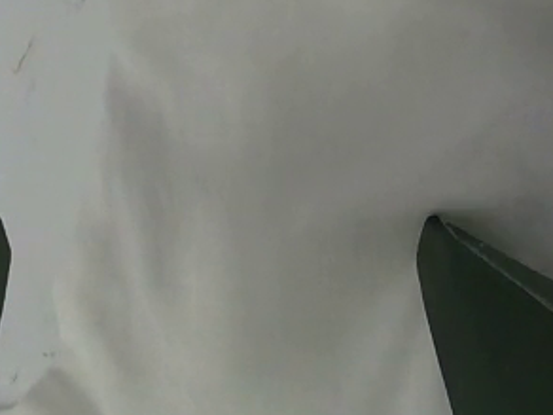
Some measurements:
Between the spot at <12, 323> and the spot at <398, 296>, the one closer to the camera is the spot at <398, 296>.
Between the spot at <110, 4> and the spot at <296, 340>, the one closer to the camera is the spot at <296, 340>.
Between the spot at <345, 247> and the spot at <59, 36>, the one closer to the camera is the spot at <345, 247>.
